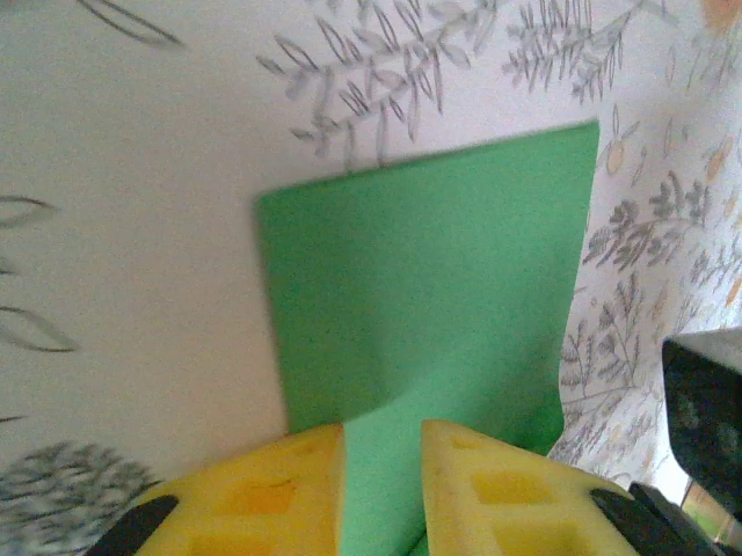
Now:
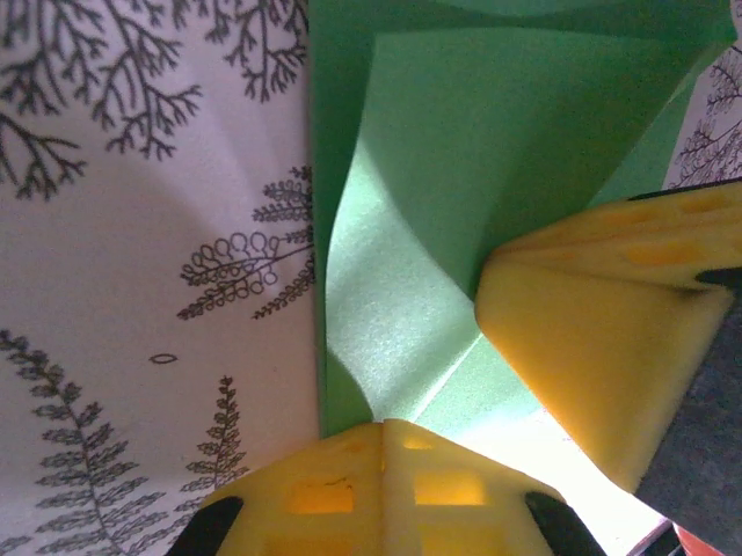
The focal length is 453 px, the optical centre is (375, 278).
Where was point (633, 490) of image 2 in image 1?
out of view
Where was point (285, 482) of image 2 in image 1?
on the gripper
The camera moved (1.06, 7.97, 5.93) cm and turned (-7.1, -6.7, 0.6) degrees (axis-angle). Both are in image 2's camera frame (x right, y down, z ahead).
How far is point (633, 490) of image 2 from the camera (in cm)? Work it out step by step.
Match in image 1: out of view, so can't triangulate
Estimated depth ≈ 6.7 cm
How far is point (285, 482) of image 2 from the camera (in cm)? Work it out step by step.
Match in image 1: it moves with the camera, so can't triangulate
Estimated depth ≈ 6.9 cm
